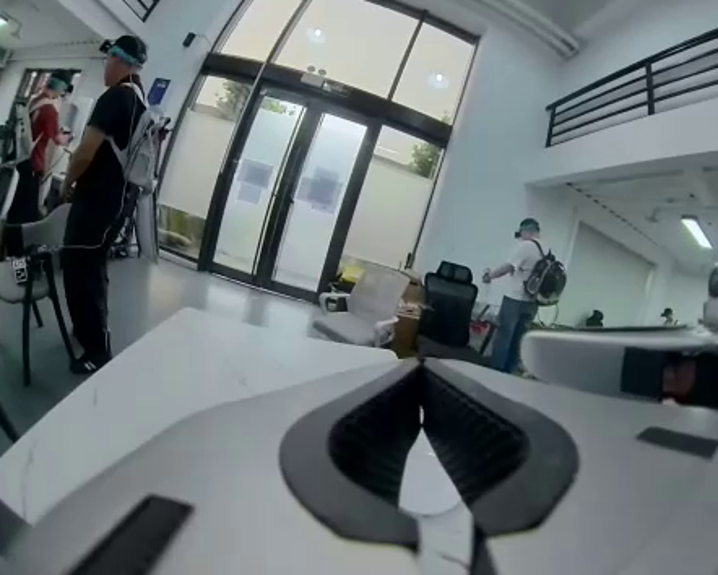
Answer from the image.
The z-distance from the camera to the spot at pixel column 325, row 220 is 3018 mm.
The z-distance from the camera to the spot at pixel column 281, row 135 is 2728 mm.
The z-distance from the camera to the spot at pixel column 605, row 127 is 1478 mm.
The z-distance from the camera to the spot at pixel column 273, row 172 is 2847 mm.
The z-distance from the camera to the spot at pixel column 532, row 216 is 2718 mm.
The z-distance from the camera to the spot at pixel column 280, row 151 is 2780 mm.
